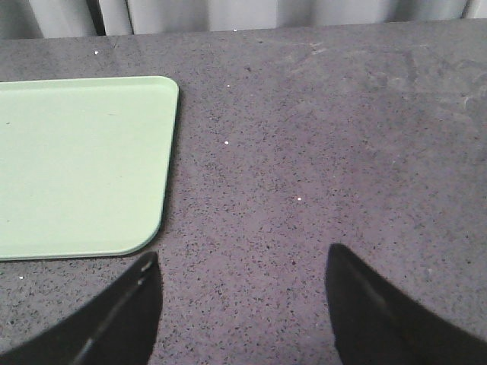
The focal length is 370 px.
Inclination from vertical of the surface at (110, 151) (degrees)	90
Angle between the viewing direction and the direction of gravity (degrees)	40
